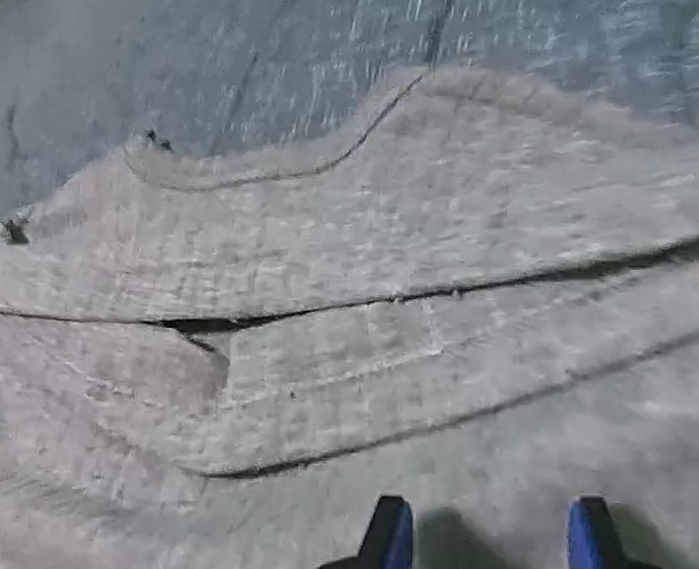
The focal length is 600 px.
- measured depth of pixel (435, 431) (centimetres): 16
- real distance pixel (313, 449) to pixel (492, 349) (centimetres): 6
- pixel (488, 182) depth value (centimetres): 19
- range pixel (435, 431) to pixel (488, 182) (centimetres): 8
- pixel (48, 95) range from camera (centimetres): 48
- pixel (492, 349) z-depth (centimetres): 16
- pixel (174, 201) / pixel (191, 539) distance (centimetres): 14
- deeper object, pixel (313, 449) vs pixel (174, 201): pixel (174, 201)
